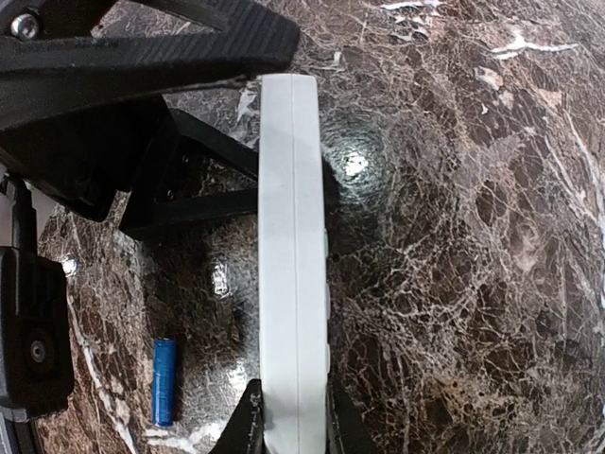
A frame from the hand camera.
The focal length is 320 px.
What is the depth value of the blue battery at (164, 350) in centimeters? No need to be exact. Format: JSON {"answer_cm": 13}
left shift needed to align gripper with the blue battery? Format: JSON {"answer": true}
